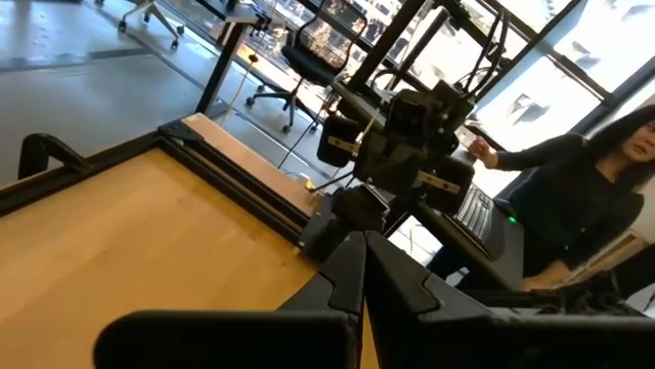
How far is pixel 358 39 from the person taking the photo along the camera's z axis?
3.139 m

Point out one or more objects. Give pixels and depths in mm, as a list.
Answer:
- person [573, 206]: 1284 mm

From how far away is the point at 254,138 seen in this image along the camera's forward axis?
2444mm

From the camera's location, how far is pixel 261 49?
3.142 m

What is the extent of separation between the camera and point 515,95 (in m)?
3.158

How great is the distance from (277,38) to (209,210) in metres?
2.874

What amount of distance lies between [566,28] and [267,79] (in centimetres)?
273.2

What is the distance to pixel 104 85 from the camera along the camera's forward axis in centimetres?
199.6

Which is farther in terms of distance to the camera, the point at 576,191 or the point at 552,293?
the point at 576,191

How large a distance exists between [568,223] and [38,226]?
1586 millimetres

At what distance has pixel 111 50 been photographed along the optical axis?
7.554 ft

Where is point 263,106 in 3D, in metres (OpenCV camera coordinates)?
(-0.590, -0.720, 2.915)

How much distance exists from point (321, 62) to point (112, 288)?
9.765 feet

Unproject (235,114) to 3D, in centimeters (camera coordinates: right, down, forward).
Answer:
(-72.8, -56.6, 254.4)

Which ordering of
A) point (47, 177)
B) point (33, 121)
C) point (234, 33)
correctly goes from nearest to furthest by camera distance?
1. point (47, 177)
2. point (33, 121)
3. point (234, 33)

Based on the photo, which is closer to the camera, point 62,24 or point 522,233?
point 522,233

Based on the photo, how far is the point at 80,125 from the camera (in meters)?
1.670

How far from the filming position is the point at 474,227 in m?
0.954
